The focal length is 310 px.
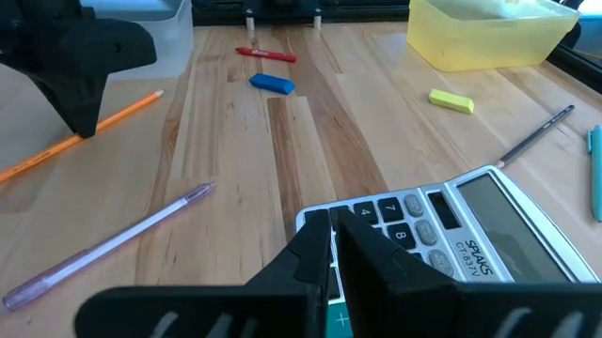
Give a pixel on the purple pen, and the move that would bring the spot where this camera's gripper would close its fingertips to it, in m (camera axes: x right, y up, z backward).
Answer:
(114, 246), offset (-0.136, -0.032, -0.088)

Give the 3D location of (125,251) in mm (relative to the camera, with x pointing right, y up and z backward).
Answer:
(-119, -54, -199)

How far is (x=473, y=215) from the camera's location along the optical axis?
0.193 m

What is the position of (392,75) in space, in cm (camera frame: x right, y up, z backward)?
(10.9, 11.9, -38.6)

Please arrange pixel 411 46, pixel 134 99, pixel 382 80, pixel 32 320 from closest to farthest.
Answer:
pixel 32 320
pixel 134 99
pixel 382 80
pixel 411 46

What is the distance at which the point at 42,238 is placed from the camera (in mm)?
202

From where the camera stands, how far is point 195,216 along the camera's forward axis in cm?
22.1

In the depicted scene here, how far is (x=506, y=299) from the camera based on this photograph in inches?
1.36

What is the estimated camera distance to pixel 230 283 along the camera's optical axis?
187 millimetres

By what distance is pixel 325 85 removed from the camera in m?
0.362

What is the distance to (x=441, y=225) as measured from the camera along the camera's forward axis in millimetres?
193

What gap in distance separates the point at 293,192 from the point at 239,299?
20.7cm

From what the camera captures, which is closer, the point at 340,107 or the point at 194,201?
the point at 194,201

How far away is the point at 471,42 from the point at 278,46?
0.251m

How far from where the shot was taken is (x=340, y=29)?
488 mm

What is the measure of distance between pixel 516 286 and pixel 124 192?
0.846ft

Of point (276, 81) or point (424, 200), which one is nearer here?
point (424, 200)

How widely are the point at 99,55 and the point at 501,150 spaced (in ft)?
1.139
